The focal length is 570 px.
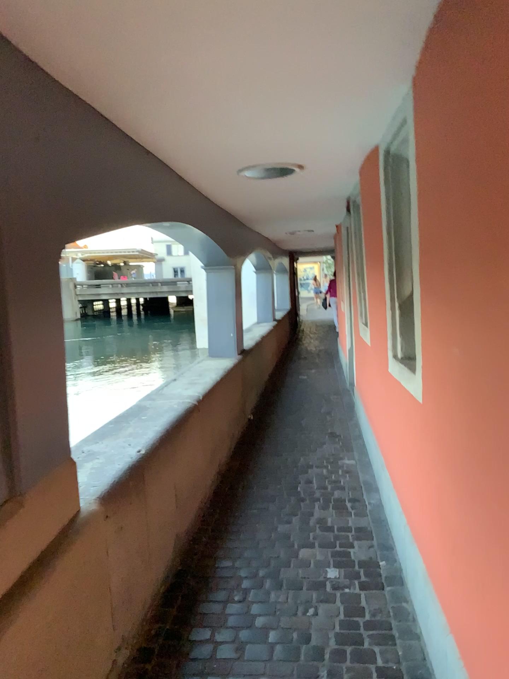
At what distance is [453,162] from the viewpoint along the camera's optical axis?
1429 mm

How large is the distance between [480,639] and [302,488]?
2.33m

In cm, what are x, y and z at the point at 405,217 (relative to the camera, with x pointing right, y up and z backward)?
(72, 54, -267)

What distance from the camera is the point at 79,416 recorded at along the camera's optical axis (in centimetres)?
303

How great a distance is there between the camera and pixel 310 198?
444 centimetres

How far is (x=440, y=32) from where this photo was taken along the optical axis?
1458 millimetres

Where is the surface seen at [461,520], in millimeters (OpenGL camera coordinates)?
(577, -521, -1569)

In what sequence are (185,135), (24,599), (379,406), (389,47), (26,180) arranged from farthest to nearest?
(379,406), (185,135), (389,47), (26,180), (24,599)

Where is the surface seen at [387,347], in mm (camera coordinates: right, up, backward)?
(745, -86, -3154)

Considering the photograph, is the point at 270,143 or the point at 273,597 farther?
the point at 270,143

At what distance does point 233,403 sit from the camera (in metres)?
4.55

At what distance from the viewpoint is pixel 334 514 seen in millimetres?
3268

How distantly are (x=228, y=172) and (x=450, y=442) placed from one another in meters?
2.19

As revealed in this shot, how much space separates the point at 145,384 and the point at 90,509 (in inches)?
80.3

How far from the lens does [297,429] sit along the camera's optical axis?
4980 mm

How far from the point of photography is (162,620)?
2338 mm

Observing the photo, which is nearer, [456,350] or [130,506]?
[456,350]

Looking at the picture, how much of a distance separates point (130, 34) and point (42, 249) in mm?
638

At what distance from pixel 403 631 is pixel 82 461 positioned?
1.44 m

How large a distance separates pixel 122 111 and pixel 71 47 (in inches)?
20.4

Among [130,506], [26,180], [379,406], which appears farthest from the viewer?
[379,406]

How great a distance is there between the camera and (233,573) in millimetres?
2691

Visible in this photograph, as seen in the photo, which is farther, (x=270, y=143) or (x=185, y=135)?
(x=270, y=143)
